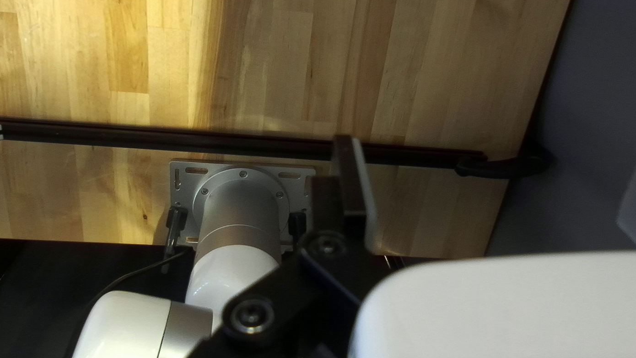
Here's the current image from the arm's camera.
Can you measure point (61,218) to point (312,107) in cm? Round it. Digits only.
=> 36
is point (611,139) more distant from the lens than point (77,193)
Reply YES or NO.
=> NO
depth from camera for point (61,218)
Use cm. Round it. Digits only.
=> 62
